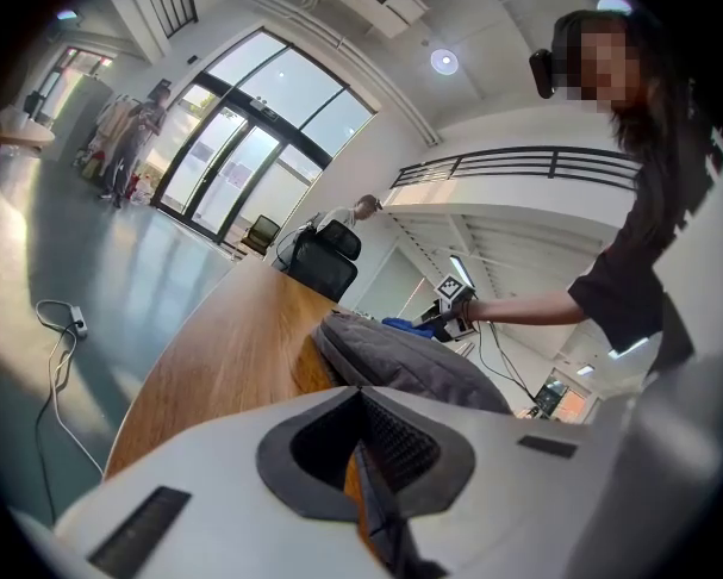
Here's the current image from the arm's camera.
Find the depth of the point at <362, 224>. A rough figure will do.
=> It's 152 inches away.
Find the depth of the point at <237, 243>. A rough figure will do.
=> It's 121 inches away.
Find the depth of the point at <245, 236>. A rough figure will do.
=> It's 116 inches away.
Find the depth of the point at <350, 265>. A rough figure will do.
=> It's 53 inches away.
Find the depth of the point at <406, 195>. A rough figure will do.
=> It's 113 inches away.
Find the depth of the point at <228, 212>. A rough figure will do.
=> It's 115 inches away.
